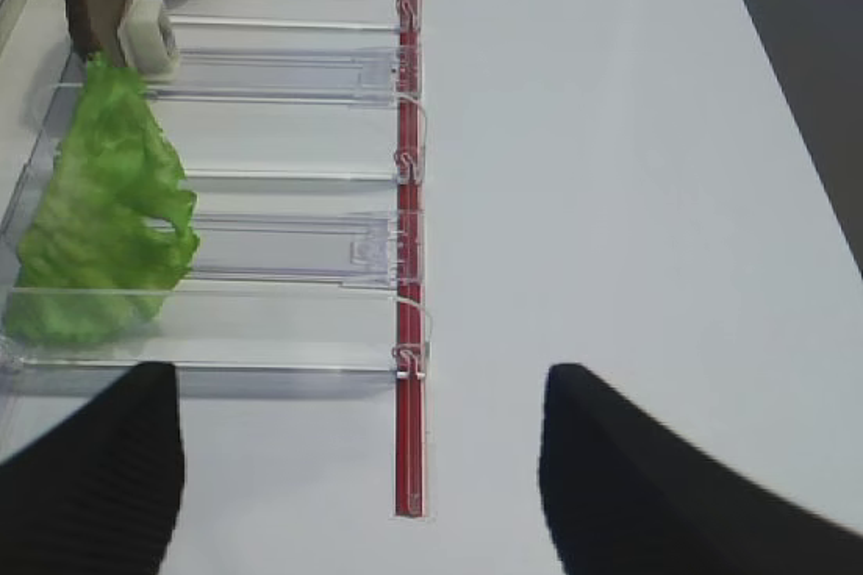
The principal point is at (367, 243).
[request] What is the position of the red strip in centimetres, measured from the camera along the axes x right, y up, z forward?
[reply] [2.0, 1.8, 36.6]
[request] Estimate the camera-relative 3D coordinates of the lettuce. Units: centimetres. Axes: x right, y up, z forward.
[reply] [-9.9, 0.6, 29.1]
